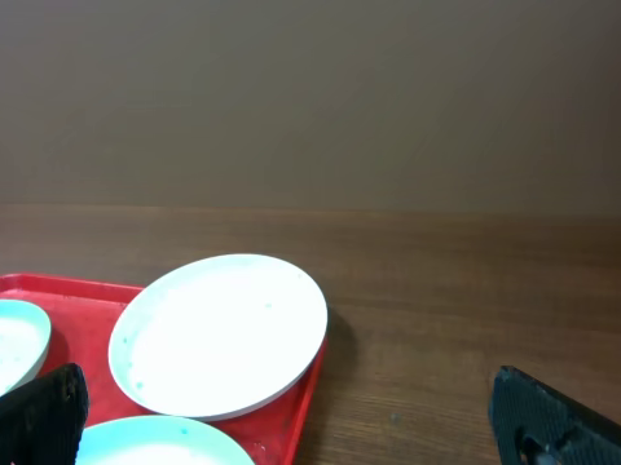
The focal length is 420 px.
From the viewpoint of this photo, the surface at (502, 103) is 52.9 cm away.
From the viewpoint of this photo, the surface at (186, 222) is 62.2 cm away.
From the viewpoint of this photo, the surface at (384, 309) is 41.6 cm away.
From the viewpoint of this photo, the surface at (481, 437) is 28.7 cm away.
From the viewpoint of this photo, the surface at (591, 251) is 49.9 cm away.
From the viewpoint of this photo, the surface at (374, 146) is 57.9 cm away.
